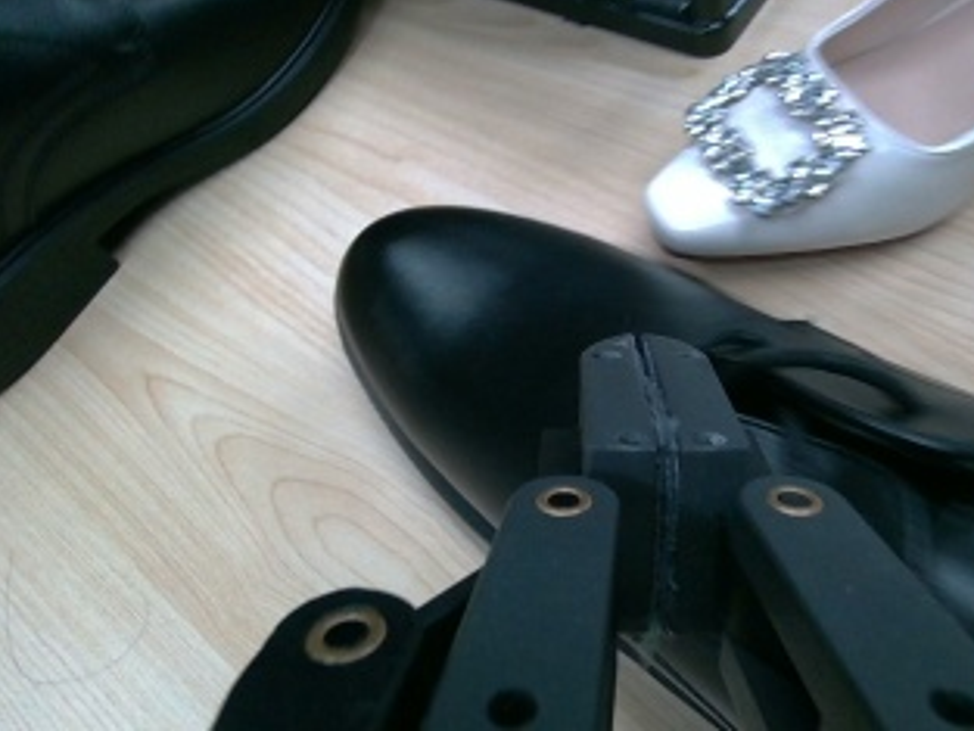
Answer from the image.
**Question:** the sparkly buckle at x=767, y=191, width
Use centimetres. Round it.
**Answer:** It measures about 4 cm.

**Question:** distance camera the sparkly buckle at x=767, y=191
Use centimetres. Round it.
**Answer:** It's about 20 cm away.

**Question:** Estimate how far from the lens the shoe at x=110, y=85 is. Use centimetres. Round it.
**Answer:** Around 24 cm.

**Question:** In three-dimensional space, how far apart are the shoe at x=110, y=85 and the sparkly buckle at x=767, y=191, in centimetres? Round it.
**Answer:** 24 cm or so.

